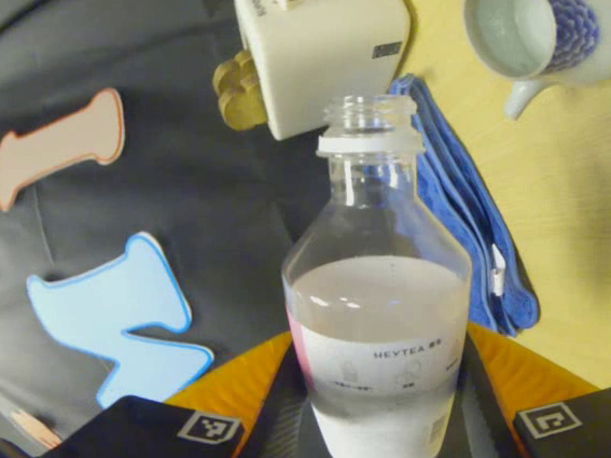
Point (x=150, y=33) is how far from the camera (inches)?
Approximately 15.4 inches.
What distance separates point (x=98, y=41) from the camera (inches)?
Approximately 15.0 inches.
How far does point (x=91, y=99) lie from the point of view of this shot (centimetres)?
Approximately 42.4 centimetres.
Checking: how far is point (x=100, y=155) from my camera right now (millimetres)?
Approximately 468 millimetres.
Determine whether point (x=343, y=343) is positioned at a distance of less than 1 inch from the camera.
Nope.
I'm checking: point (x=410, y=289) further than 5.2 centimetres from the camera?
Yep.
